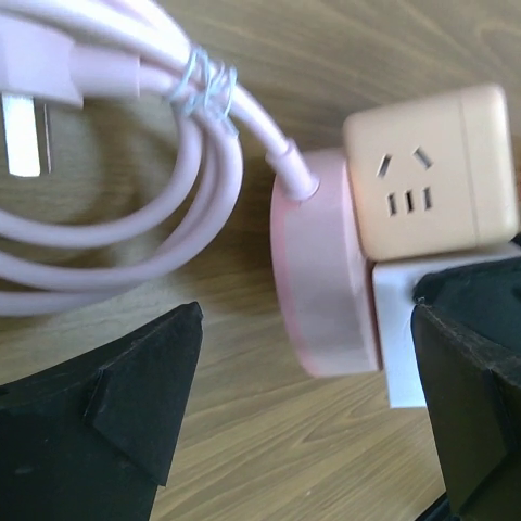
Query: If the arm is centered on the pink round socket and needs to be centered on the beige plug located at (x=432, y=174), does it move right or left in the camera view?
Options: left | right
Result: right
Query: Suppose the pink round socket and the beige plug swapped spots. In the image, which side of the pink round socket would the beige plug then be on: right or left?
Options: right | left
Result: left
